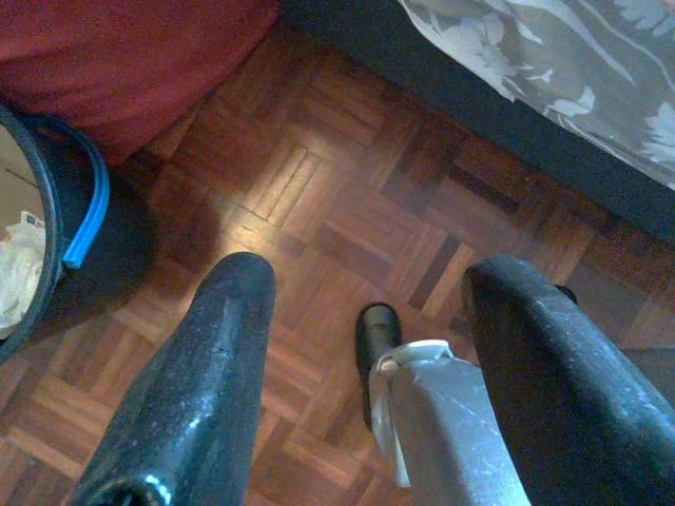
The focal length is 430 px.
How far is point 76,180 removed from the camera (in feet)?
1.34

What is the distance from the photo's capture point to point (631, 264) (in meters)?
0.65

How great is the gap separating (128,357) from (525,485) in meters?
0.70

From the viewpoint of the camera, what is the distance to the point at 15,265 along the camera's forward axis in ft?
1.66

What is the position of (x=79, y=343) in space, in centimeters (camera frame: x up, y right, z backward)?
(-13.3, -40.6, -66.0)

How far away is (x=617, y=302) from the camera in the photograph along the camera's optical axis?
65.8 cm

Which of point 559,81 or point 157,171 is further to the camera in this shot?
point 157,171

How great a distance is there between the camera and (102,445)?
0.180ft

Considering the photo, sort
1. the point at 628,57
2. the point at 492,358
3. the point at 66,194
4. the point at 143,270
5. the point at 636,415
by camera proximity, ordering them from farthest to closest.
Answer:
the point at 143,270, the point at 66,194, the point at 628,57, the point at 492,358, the point at 636,415

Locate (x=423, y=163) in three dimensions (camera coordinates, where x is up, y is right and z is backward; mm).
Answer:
(141, 124, -643)

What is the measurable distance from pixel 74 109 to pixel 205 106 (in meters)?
0.21

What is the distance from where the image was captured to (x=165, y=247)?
2.143 feet

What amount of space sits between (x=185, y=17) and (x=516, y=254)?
54.3cm

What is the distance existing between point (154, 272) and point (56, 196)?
1.013ft

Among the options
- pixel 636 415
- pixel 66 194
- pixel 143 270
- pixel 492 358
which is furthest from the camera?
pixel 143 270

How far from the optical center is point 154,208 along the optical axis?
65.0 cm

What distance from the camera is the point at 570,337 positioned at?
0.216 feet

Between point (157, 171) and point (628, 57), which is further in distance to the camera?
point (157, 171)

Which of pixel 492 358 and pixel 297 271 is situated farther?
pixel 297 271

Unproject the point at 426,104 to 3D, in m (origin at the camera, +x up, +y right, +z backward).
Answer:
(0.228, 0.128, -0.635)

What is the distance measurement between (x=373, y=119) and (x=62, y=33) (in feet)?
1.30

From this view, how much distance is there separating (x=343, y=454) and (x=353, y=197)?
0.40 meters

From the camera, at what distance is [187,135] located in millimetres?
641
